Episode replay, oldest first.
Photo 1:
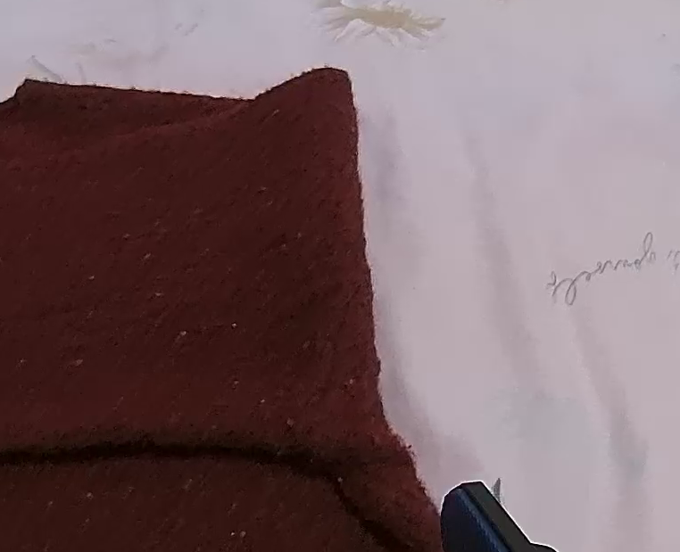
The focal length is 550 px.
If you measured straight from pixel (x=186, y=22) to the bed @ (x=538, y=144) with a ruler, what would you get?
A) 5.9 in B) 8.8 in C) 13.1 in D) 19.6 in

B) 8.8 in

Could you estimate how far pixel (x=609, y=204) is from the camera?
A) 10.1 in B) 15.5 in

A) 10.1 in

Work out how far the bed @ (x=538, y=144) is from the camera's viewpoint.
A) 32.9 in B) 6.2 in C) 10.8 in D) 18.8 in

C) 10.8 in

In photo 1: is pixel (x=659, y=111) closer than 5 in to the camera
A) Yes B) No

B) No

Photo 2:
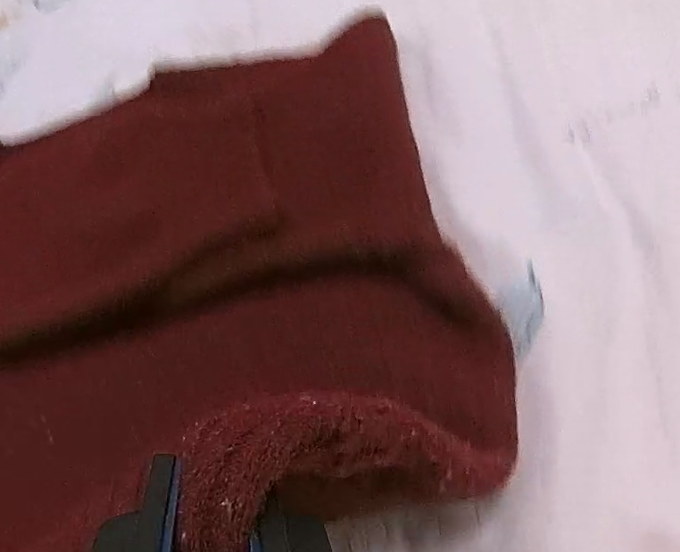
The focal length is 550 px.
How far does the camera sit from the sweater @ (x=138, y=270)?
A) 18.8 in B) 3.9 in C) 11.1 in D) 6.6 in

C) 11.1 in

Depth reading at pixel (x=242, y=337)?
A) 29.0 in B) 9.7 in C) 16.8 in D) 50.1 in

B) 9.7 in

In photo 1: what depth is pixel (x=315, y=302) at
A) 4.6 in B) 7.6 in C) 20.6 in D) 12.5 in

B) 7.6 in

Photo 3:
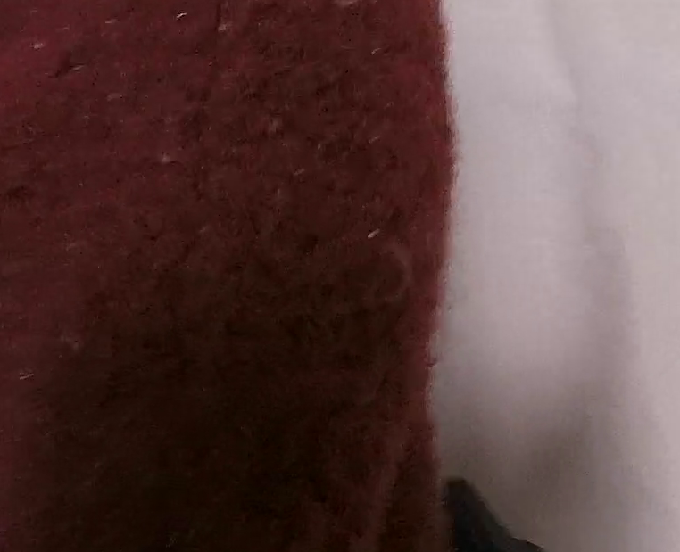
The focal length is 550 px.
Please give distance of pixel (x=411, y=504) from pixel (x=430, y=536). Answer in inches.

0.3 in

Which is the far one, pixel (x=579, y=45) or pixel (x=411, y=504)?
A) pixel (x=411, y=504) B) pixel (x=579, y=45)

B) pixel (x=579, y=45)

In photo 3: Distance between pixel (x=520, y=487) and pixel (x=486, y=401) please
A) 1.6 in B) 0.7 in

B) 0.7 in

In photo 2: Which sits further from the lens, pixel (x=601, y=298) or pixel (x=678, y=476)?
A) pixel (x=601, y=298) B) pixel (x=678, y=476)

A) pixel (x=601, y=298)

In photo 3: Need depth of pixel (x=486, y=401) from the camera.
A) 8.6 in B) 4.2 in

B) 4.2 in

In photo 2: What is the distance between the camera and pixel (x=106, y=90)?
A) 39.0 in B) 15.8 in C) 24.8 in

B) 15.8 in

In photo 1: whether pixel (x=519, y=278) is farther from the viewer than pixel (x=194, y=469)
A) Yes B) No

A) Yes

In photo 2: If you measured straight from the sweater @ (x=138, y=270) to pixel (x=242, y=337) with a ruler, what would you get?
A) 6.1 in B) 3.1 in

B) 3.1 in

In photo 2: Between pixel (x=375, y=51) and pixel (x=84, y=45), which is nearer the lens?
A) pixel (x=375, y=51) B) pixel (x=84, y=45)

A) pixel (x=375, y=51)

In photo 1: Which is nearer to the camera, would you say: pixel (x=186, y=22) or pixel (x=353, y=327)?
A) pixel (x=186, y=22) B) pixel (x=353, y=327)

B) pixel (x=353, y=327)

